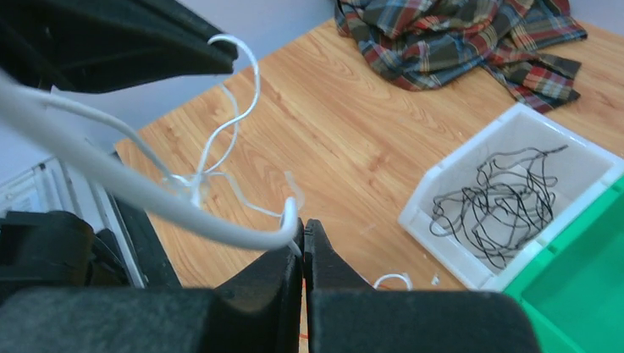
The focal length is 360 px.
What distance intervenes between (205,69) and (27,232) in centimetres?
25.2

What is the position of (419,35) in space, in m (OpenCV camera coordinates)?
(0.171, -0.224, 0.572)

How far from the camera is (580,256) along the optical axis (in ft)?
1.17

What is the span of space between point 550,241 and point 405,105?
288 millimetres

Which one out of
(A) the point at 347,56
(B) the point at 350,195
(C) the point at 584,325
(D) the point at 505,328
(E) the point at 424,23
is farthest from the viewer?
(A) the point at 347,56

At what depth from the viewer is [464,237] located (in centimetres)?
39.1

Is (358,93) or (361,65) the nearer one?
(358,93)

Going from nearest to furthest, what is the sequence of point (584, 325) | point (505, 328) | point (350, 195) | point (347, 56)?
point (505, 328)
point (584, 325)
point (350, 195)
point (347, 56)

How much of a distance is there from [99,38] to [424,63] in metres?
0.45

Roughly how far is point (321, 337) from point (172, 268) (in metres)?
0.47

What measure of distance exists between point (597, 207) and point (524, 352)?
35.8 cm

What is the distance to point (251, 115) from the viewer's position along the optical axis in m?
0.58

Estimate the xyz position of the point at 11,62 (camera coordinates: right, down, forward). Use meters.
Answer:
(-0.132, -0.050, 0.162)

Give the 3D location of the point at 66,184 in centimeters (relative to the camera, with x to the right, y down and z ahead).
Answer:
(-37.7, 1.2, 56.4)

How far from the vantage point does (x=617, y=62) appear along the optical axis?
0.50 meters

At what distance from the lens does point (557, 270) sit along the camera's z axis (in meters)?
0.35

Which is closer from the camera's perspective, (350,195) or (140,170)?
(350,195)

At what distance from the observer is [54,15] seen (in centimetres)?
15.0

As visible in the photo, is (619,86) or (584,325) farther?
(619,86)

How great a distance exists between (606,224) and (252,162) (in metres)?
0.42

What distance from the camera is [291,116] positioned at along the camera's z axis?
1.836 ft

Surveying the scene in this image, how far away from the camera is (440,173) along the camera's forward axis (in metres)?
0.36

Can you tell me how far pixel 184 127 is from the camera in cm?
59.2
